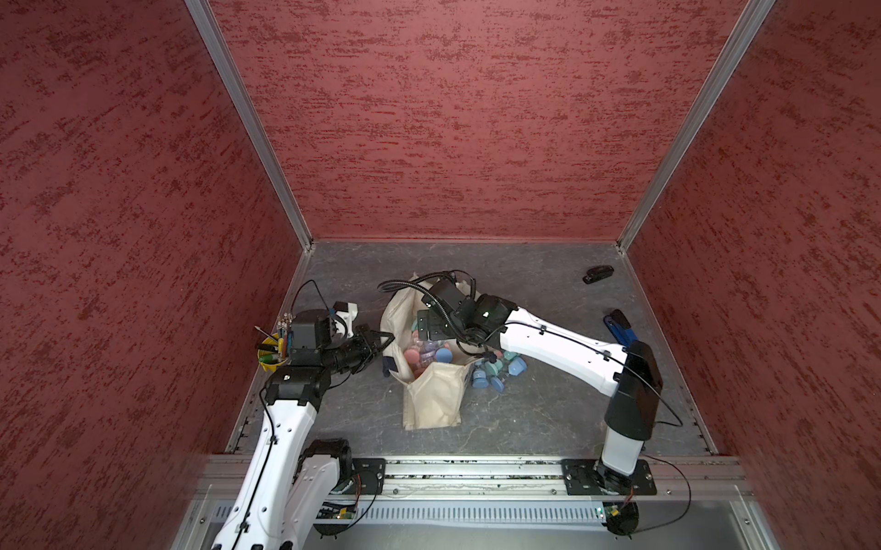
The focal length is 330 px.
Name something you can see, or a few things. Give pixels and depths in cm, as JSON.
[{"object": "blue hourglass", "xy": [517, 365], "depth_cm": 90.1}, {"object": "small black device", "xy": [594, 274], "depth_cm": 110.0}]
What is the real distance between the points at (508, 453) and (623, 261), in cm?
81.9
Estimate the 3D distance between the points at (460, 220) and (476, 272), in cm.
20.2
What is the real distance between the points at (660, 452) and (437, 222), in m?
0.917
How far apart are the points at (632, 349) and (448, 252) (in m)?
0.796
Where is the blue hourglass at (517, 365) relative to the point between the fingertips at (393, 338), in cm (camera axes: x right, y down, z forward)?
31.0, 10.5, 15.1
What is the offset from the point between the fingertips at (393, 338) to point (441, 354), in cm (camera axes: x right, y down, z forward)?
10.4, 5.8, 9.3
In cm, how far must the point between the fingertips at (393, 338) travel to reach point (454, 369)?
15.9
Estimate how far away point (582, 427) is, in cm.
83.2
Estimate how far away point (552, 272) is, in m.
1.146
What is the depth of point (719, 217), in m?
0.834
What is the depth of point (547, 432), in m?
0.822
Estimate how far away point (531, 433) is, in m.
0.820
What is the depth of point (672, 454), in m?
0.793
